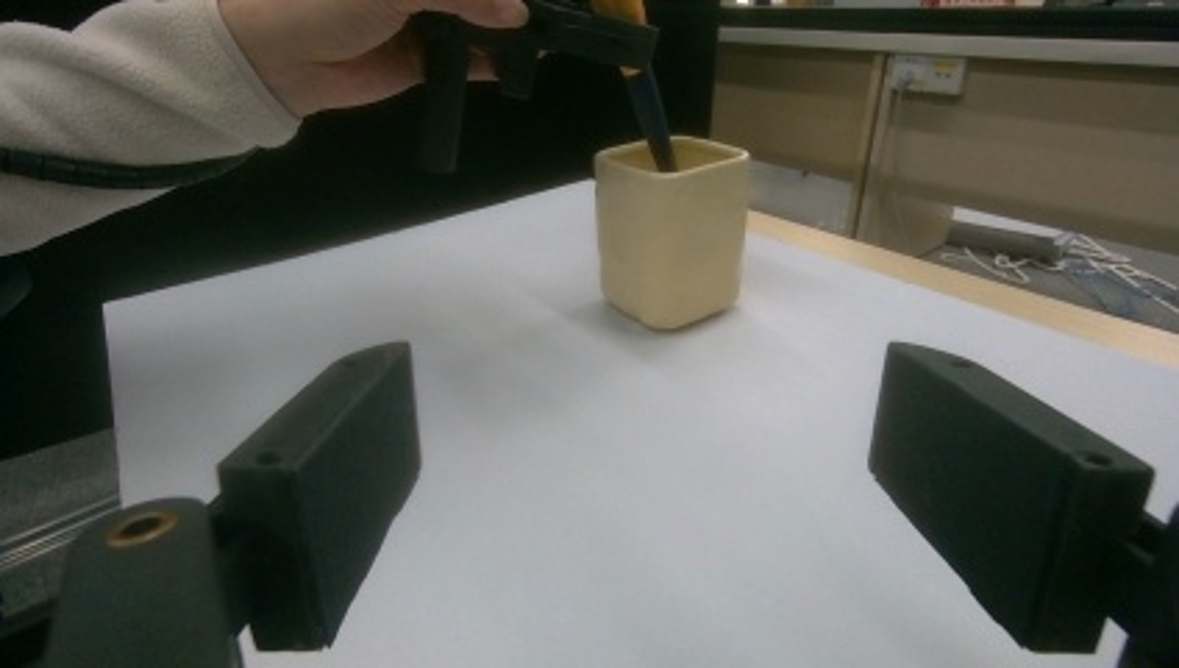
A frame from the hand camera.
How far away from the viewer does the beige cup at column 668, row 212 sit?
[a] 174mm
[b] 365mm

[b] 365mm

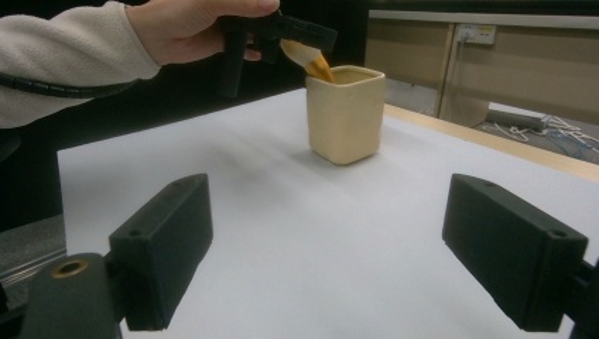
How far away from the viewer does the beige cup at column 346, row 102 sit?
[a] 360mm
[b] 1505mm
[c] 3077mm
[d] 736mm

[a] 360mm

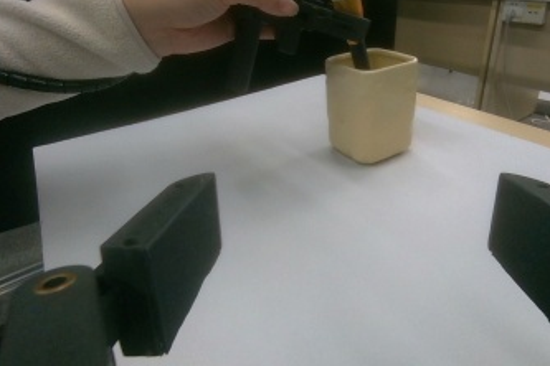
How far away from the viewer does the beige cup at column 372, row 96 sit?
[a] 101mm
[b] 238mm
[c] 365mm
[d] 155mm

[c] 365mm

